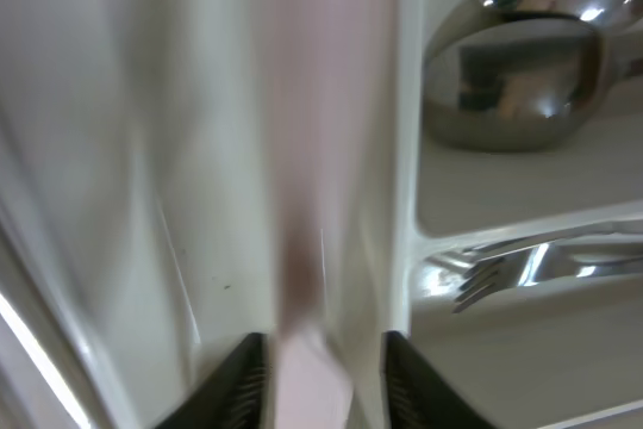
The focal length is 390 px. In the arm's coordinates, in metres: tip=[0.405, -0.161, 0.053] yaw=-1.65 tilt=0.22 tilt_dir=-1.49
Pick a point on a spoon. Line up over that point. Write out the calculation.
Spoon: pixel (520, 81)
Going straight down, the gripper lands at: (293, 242)
Offset right in the image ≈ 0.078 m
Offset up in the image ≈ 0.058 m
Image right, in the arm's axes = (cos(yaw), sin(yaw)) = (cos(-1.65), sin(-1.65)) = (-0.079, -0.997)
Image up, in the arm's axes = (-sin(yaw), cos(yaw)) = (0.997, -0.079)
Move = offset right * image right + offset up * image up = 0.078 * (-0.079, -0.997) + 0.058 * (0.997, -0.079) = (0.052, -0.082) m
Goal = tip + move = (0.405, -0.161) + (0.052, -0.082) = (0.457, -0.243) m
Distance to move = sqrt(0.052^2 + (-0.082)^2) = 0.097 m
Lined up before the move (within 0.02 m)? 0.097 >= 0.02, so no
